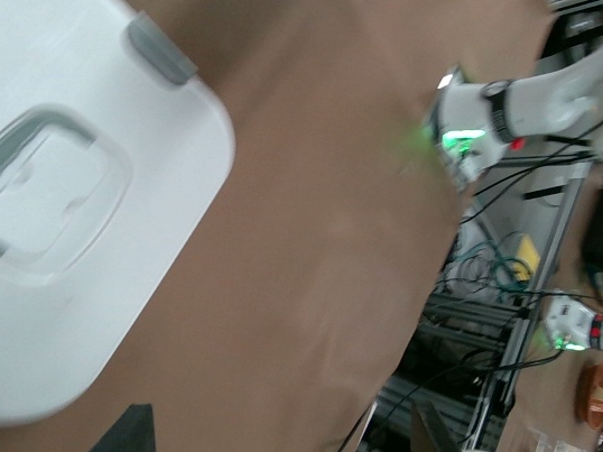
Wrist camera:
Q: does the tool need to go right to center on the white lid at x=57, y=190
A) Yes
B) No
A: B)
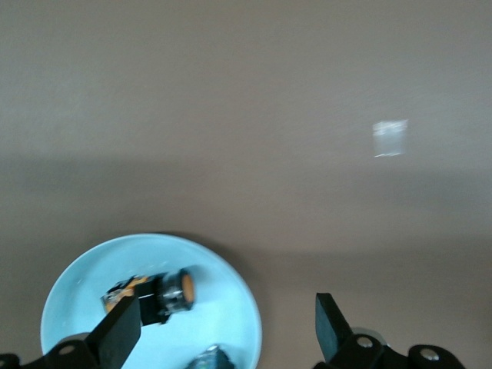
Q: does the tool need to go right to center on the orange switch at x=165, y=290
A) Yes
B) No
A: B)
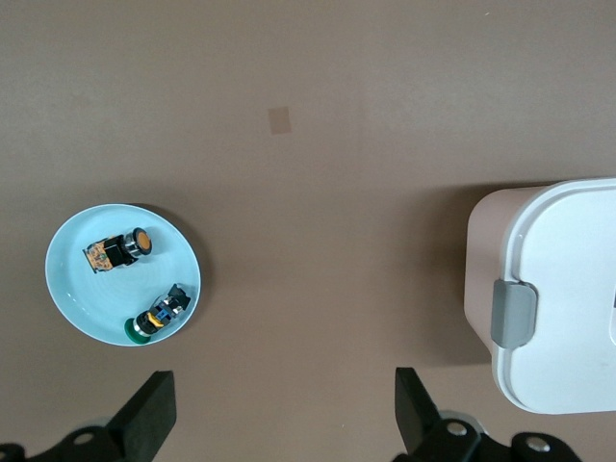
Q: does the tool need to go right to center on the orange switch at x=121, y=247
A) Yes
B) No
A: B)
